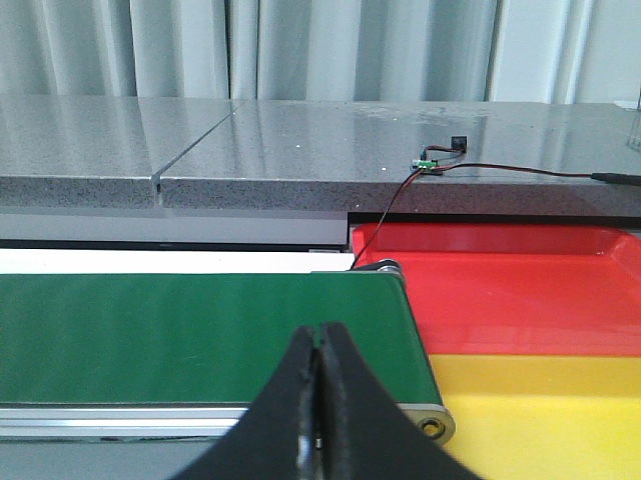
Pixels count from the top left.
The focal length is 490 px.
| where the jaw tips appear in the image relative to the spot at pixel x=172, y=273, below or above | below |
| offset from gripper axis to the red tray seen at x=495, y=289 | 18.2cm right, 17.2cm down |
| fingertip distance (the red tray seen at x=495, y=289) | 44.6cm |
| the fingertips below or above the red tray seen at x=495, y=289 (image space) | below |
